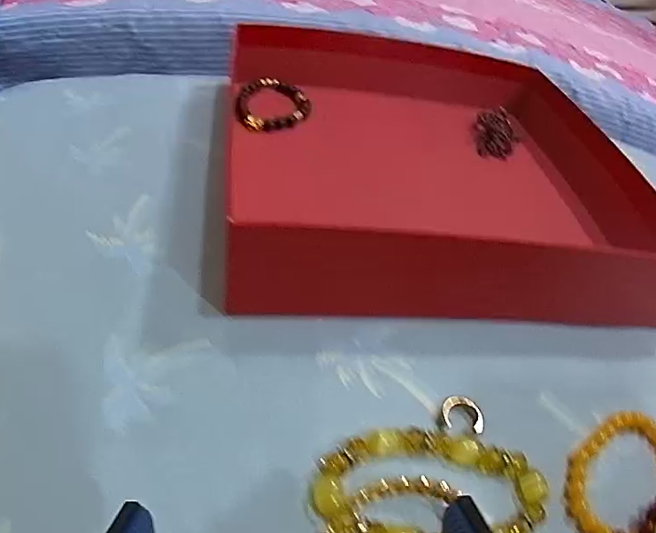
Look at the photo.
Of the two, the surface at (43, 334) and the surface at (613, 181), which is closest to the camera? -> The surface at (43, 334).
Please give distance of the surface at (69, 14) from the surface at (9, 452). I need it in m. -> 0.393 meters.
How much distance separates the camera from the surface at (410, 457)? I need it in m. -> 0.185 meters.
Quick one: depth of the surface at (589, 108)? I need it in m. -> 0.478 meters.
